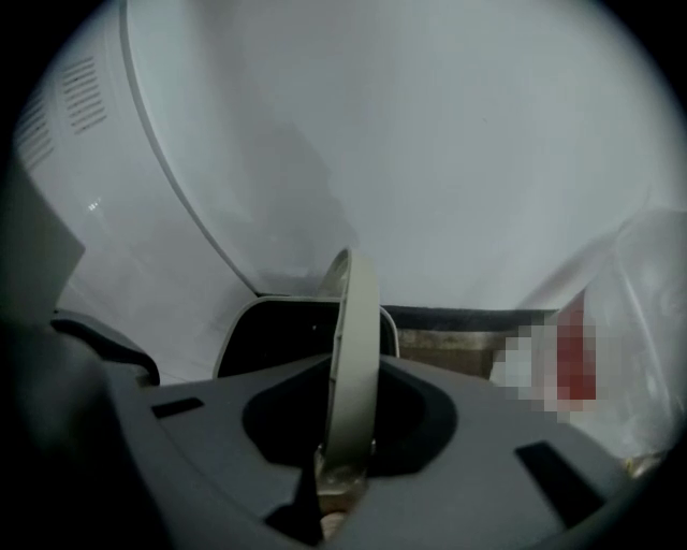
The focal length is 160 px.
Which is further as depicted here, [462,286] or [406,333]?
[406,333]

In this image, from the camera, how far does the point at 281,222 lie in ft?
0.700

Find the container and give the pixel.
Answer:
(282, 335)

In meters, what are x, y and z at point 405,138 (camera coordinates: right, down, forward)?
(0.051, -0.116, 0.110)

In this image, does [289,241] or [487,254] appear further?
[289,241]

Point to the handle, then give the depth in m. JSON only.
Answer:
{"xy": [351, 353], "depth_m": 0.082}

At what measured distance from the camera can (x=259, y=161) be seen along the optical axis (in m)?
0.149

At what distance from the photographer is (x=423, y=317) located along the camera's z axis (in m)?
0.315

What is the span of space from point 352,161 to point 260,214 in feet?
0.486

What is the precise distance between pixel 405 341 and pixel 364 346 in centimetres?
31.7

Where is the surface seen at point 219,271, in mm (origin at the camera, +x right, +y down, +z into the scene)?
(-255, -5, 279)

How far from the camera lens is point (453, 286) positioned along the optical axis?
23.4cm

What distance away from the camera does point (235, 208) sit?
0.679 ft

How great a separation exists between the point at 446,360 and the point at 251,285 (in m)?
0.499

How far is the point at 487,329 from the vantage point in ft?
0.995

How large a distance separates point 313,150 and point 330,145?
1.7 centimetres

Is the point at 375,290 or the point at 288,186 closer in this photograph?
the point at 375,290

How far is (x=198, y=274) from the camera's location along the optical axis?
235 mm

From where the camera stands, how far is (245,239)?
0.254 metres
